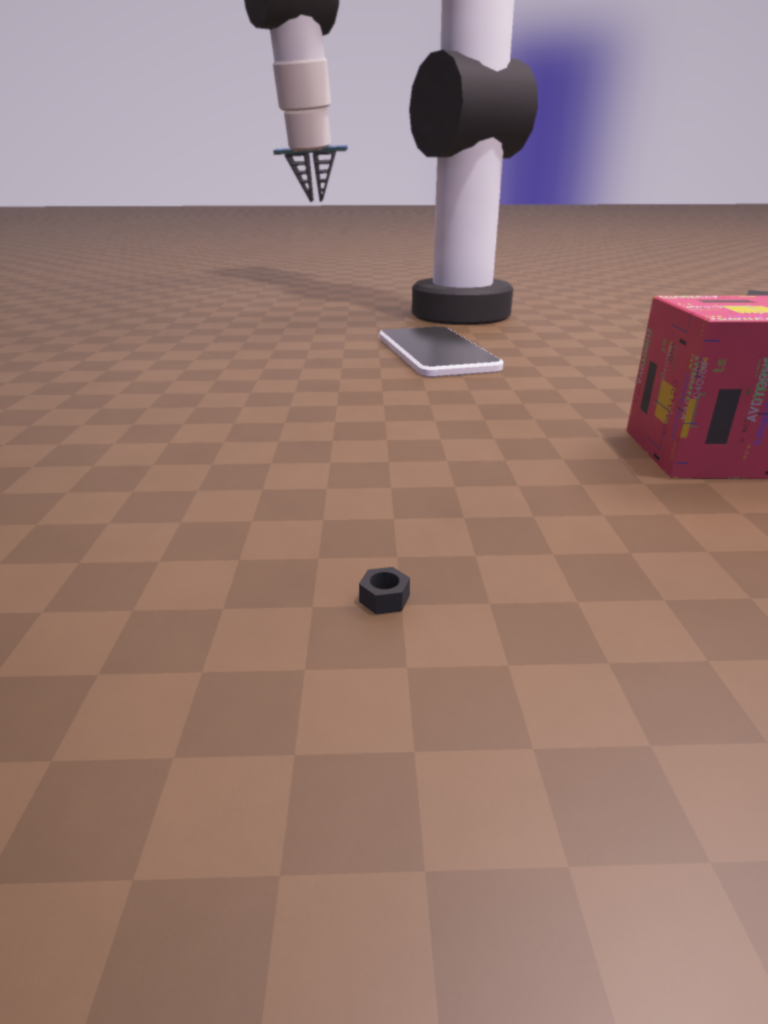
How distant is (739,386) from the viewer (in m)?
0.282

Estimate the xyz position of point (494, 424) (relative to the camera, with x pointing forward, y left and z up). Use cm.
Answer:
(37.6, -6.9, 5.4)

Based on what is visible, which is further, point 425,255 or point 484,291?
point 425,255

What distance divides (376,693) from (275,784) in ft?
0.129

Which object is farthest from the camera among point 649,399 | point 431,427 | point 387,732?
point 431,427

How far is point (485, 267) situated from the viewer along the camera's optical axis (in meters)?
0.636

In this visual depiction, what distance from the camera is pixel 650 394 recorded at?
0.329 m

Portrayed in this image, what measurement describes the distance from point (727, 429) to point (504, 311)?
39.7 centimetres

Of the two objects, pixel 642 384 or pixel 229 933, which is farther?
pixel 642 384

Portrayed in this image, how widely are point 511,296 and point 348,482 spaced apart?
441 mm

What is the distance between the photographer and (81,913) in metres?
0.124

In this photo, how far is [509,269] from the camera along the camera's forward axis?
1.051 meters

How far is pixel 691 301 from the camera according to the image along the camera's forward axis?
1.015 ft

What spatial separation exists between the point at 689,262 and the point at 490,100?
0.760 m

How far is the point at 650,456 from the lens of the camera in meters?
0.328

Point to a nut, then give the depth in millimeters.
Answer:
(384,597), 207 millimeters

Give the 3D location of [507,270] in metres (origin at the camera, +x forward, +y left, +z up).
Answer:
(1.039, -0.212, 0.415)

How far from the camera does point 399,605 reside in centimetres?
21.0
